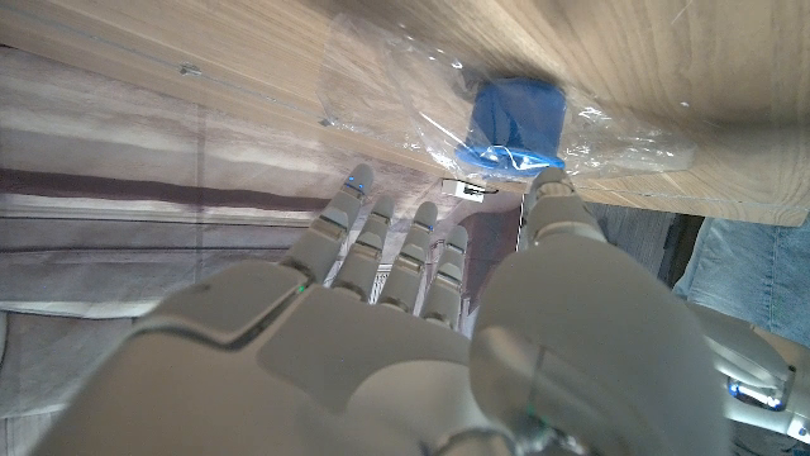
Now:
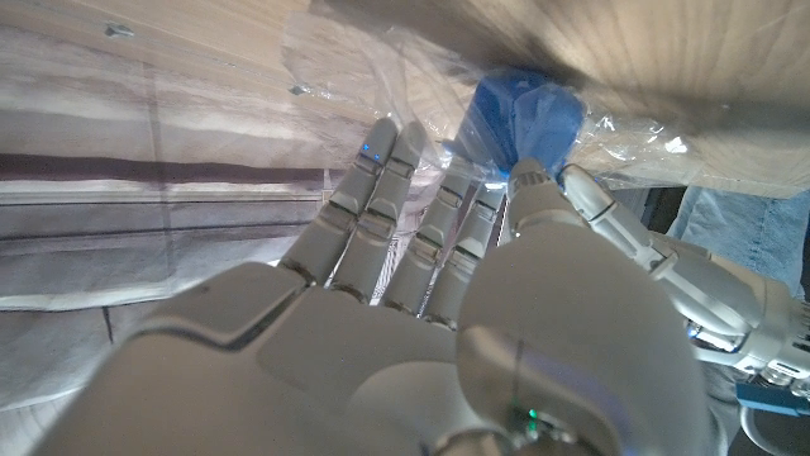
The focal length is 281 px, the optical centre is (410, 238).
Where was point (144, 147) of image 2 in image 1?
[189, 174]
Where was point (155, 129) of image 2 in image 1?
[200, 159]
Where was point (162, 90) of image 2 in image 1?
[210, 127]
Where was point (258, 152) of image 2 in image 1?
[286, 182]
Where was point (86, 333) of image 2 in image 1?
[114, 343]
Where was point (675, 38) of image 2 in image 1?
[617, 36]
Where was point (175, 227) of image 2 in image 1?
[206, 246]
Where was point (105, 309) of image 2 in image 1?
[134, 320]
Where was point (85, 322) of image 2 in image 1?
[115, 331]
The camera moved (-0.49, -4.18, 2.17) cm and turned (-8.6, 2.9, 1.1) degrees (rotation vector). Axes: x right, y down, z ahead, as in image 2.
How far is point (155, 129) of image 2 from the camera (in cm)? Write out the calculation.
Same point in image 1: (200, 159)
Lens distortion: small, but non-square pixels can throw off triangulation
Depth by eye: about 49.4 cm
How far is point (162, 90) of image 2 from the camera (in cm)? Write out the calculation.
Same point in image 1: (210, 127)
Lens distortion: small, but non-square pixels can throw off triangulation
Depth by eye: about 48.7 cm
